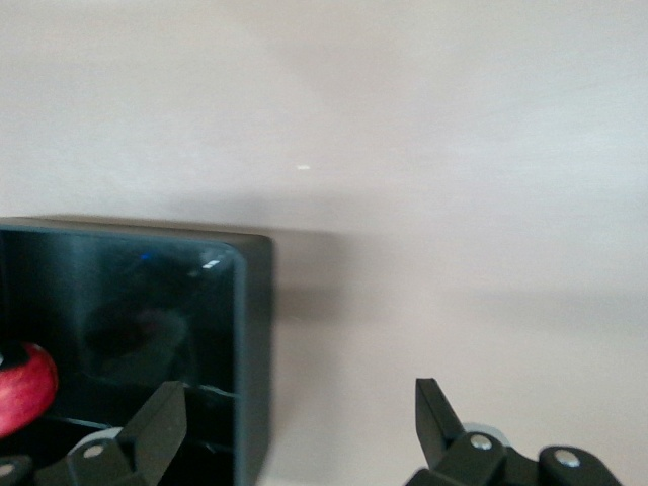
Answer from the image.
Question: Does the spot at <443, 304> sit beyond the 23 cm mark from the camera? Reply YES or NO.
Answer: YES

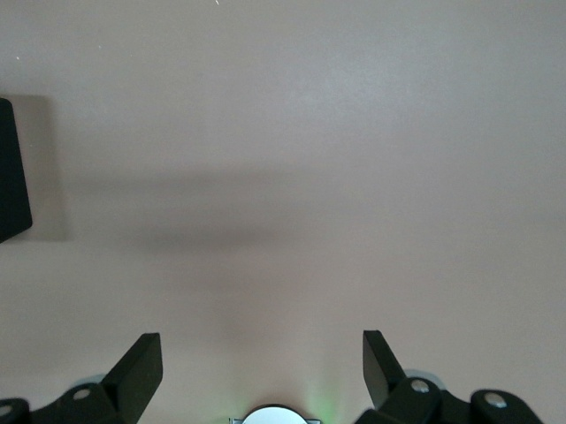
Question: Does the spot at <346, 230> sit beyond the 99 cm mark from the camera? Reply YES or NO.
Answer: NO

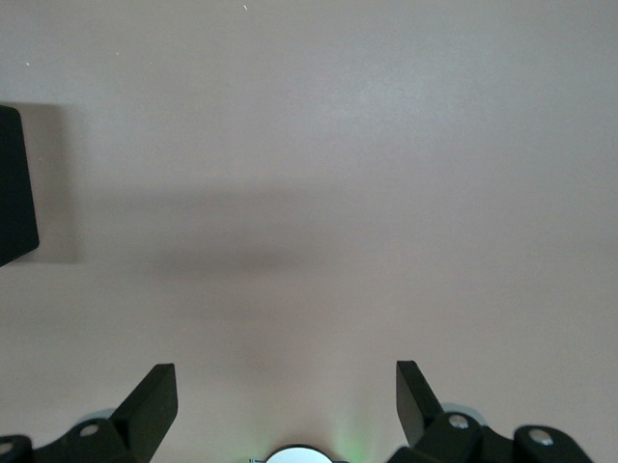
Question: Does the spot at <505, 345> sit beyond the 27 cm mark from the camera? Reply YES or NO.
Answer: YES

